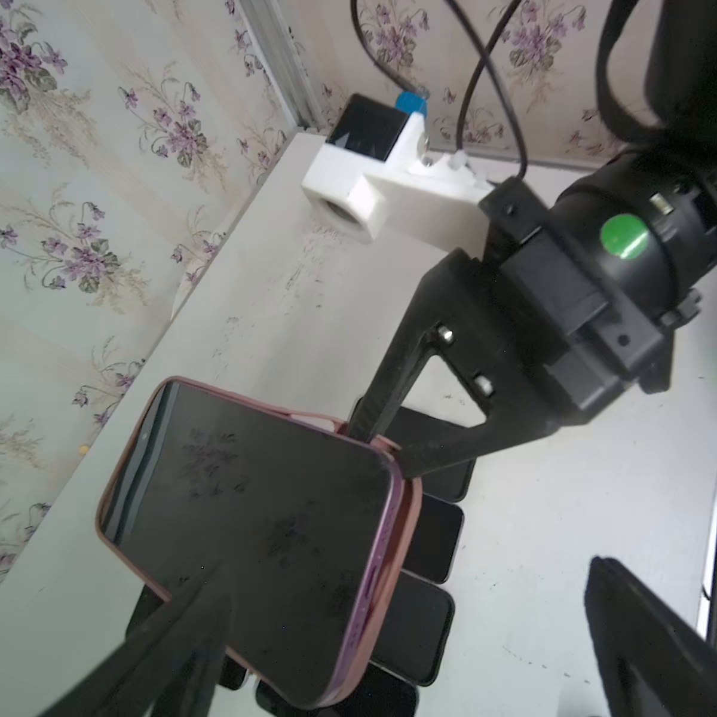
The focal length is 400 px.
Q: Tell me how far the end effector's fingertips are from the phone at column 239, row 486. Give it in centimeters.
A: 8.6 cm
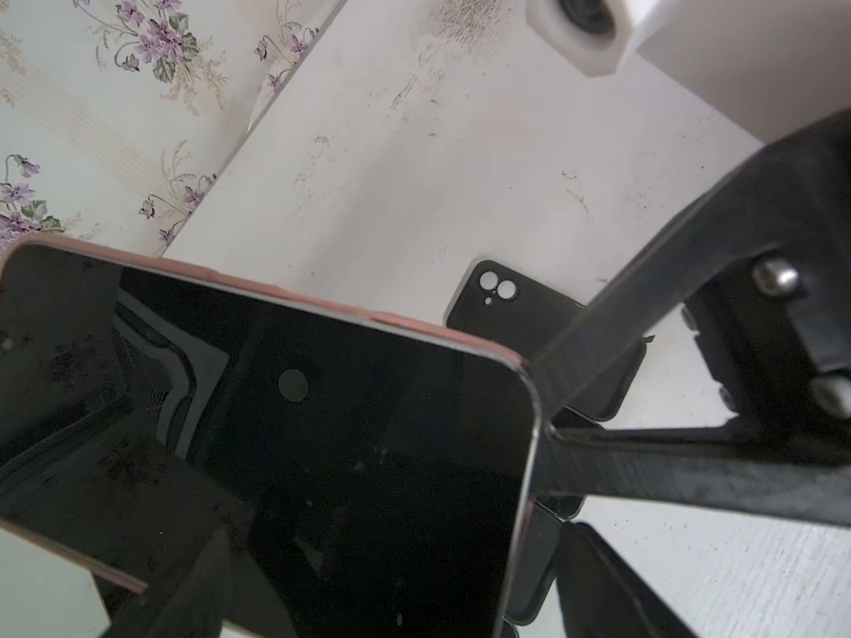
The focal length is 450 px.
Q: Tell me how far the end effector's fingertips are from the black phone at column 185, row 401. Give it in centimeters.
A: 6.0 cm
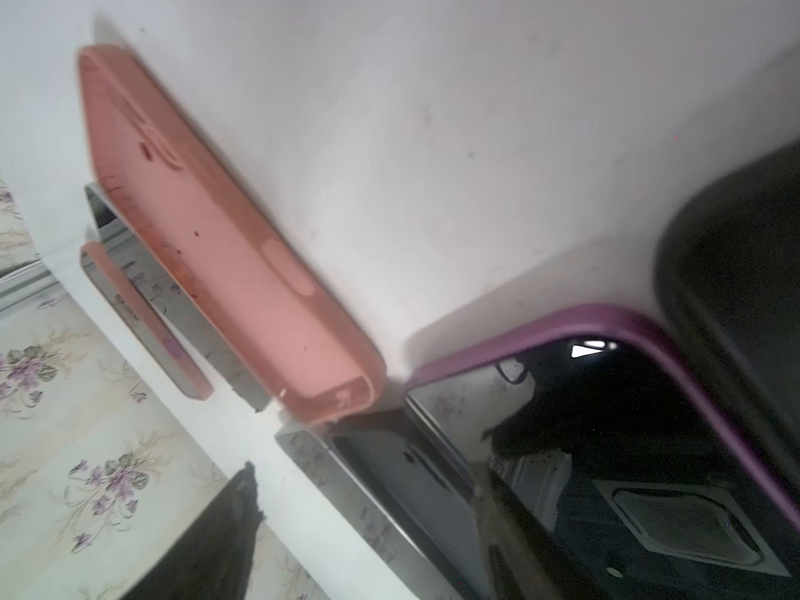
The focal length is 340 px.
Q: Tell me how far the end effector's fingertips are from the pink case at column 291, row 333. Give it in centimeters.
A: 7.3 cm
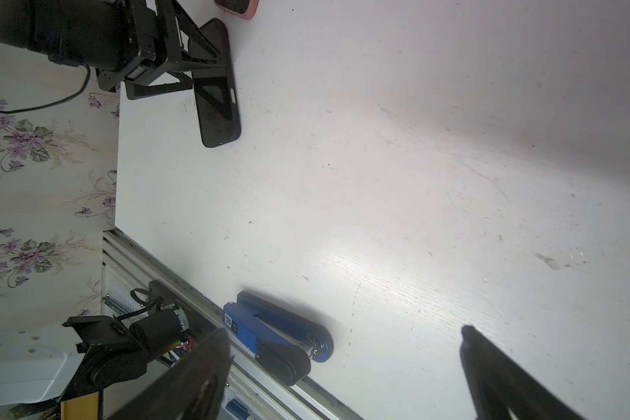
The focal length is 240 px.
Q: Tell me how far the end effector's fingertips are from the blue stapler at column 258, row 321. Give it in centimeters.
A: 24.5 cm
